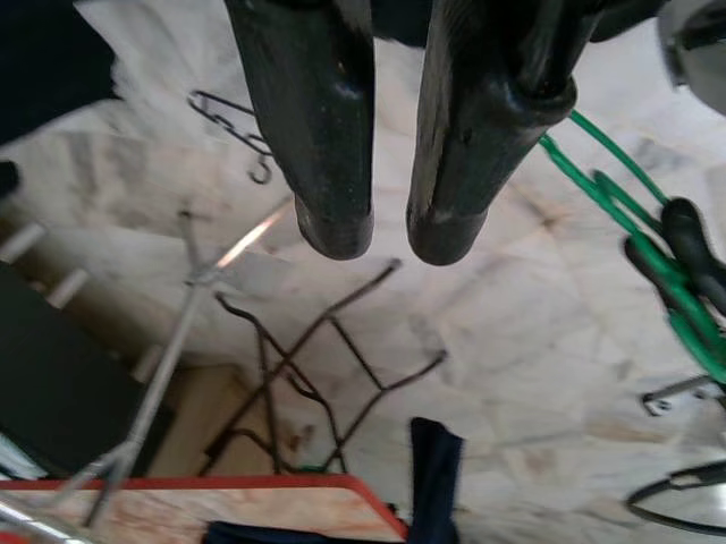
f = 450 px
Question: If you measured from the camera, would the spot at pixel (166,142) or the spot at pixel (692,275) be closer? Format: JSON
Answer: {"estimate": "spot at pixel (692,275)"}

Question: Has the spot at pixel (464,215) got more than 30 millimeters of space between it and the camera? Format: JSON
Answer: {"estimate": true}

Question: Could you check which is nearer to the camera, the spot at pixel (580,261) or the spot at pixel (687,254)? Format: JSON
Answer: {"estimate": "spot at pixel (687,254)"}

